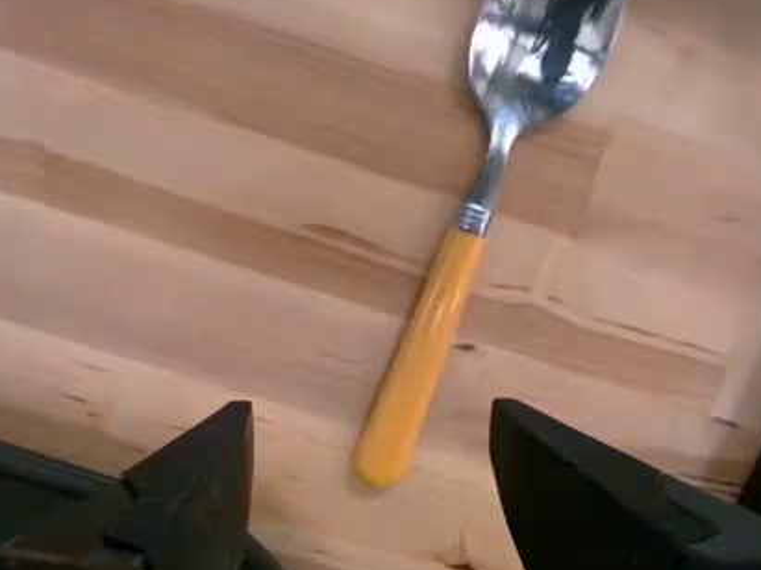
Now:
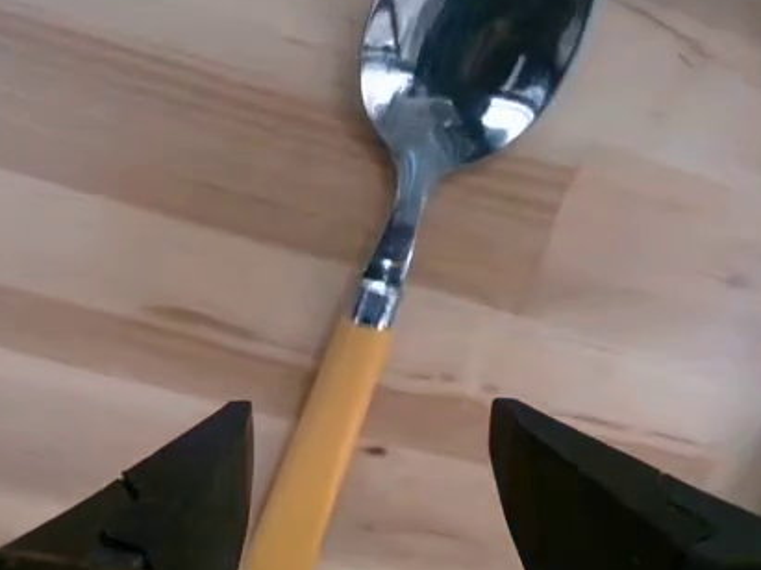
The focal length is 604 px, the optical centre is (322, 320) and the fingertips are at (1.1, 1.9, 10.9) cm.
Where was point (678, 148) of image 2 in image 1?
[682, 122]
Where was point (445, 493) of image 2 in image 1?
[518, 387]
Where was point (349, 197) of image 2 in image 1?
[455, 147]
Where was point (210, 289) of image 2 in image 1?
[353, 212]
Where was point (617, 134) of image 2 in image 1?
[639, 109]
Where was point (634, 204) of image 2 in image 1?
[653, 160]
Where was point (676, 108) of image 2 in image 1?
[679, 93]
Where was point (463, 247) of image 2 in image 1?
[533, 186]
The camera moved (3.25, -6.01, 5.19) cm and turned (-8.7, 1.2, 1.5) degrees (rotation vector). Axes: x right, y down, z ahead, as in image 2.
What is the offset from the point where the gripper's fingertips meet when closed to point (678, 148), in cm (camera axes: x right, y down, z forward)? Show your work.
In image 1: (682, 122)
Lens distortion: small
With the camera's turn undone = (682, 122) rotated by (8.7, -1.2, -1.5) degrees = (681, 8)
Parallax in y = 8 - 148 = -140 px
Pixels from centre = 8 - 320 = -312 px
Depth = (focal length * move down - pixels from centre * move ahead) / parallax = (604 * (-6.01) - (-312) * 5.19) / (-140) = (-3630.04 - (-1619.28)) / (-140) = -2010.76 / (-140) = 14.4 cm
Right of the camera = (x - centre x) * depth / focal length = (678 - 322) * 14.4 / 604 = 8.5 cm
Down from the camera = (y - centre y) * depth / focal length = (148 - 320) * 14.4 / 604 = -4.1 cm
From the fingertips = (right, down, depth) - fingertips = (8.5, -4.1, 14.4) - (1.1, 1.9, 10.9) = (7.4, -6.0, 3.5) cm
Between the fingers? no
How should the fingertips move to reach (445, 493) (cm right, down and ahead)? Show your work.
In image 1: (518, 387)
Lens distortion: small
With the camera's turn undone = (518, 387) rotated by (8.7, -1.2, -1.5) degrees = (504, 290)
Parallax in y = 290 - 493 = -203 px
Pixels from centre = 290 - 320 = -30 px
Depth = (focal length * move down - pixels from centre * move ahead) / parallax = (604 * (-6.01) - (-30) * 5.19) / (-203) = (-3630.04 - (-155.7)) / (-203) = -3474.34 / (-203) = 17.1 cm
Right of the camera = (x - centre x) * depth / focal length = (445 - 322) * 17.1 / 604 = 3.5 cm
Down from the camera = (y - centre y) * depth / focal length = (493 - 320) * 17.1 / 604 = 4.9 cm
From the fingertips = (right, down, depth) - fingertips = (3.5, 4.9, 17.1) - (1.1, 1.9, 10.9) = (2.4, 3.0, 6.2) cm
Between the fingers? no
